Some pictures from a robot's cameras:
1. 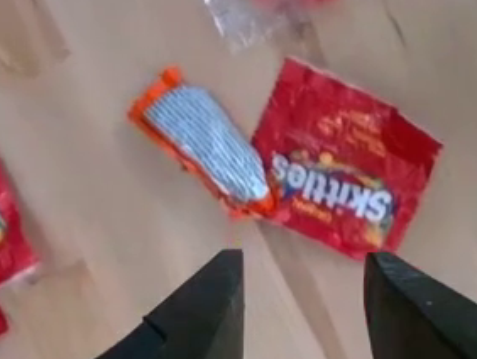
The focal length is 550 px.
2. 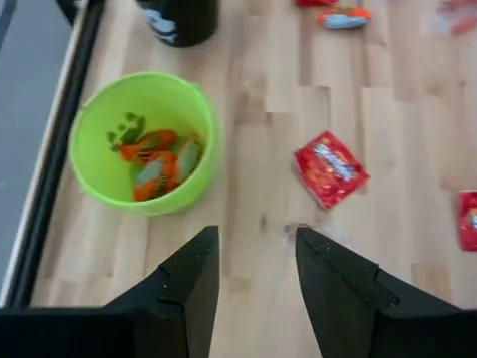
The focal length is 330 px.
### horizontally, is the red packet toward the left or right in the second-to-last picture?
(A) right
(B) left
A

